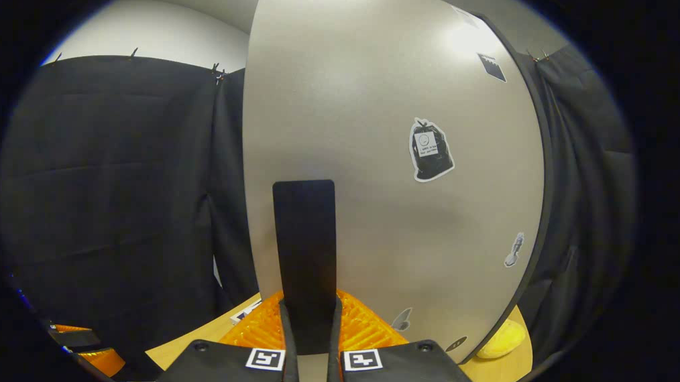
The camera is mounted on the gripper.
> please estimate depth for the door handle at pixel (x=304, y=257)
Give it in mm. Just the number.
109
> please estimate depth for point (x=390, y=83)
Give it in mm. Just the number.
136
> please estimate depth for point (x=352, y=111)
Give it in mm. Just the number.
135
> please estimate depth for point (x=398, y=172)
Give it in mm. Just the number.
139
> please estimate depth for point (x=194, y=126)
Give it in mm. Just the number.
913
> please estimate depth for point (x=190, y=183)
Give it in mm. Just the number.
923
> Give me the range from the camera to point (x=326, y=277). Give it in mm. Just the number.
112
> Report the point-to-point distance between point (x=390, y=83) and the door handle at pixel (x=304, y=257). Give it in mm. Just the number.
144
